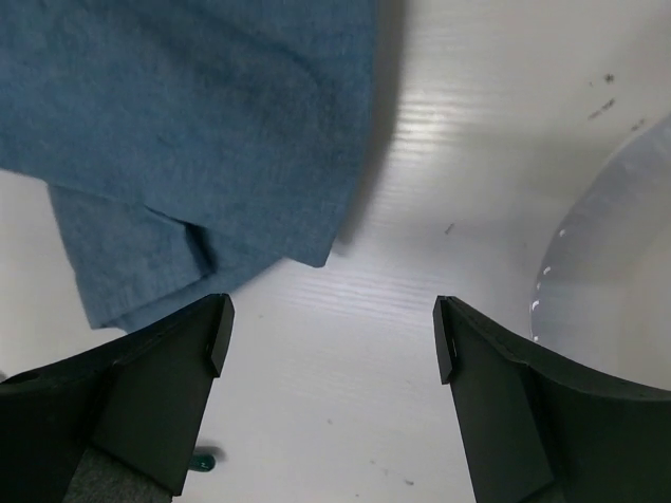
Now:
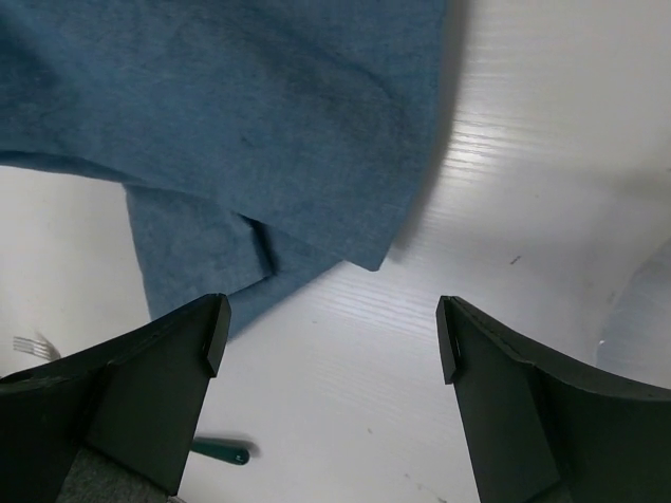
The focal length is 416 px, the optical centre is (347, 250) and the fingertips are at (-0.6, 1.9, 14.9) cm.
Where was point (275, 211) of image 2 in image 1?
[207, 214]
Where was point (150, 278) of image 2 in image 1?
[83, 276]
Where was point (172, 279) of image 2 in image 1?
[106, 277]
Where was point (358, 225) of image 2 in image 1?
[297, 224]
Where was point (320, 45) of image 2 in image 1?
[237, 23]
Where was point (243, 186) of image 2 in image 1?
[169, 188]
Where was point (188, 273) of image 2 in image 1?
[122, 271]
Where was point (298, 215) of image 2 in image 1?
[232, 216]
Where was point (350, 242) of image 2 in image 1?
[290, 241]
